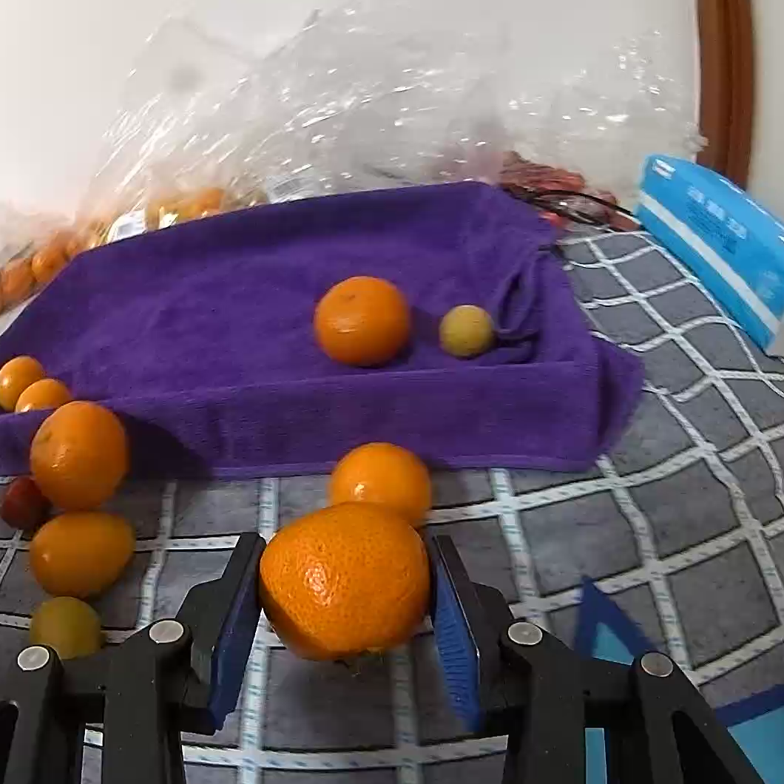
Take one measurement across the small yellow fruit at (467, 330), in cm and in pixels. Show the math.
Physical span ≈ 2.4 cm
Edge pixels: (439, 335), (493, 326)
Span in the image = sqrt((493 - 439)^2 + (335 - 326)^2) = 55 px
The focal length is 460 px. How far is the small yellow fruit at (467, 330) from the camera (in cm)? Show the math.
Depth = focal length * physical span / span in the image = 460 * 2.4 / 55 = 20.1 cm
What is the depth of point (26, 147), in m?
0.361
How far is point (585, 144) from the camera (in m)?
0.302
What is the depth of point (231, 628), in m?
0.077
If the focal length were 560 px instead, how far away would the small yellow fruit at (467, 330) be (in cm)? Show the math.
Depth = focal length * physical span / span in the image = 560 * 2.4 / 55 = 24.4 cm
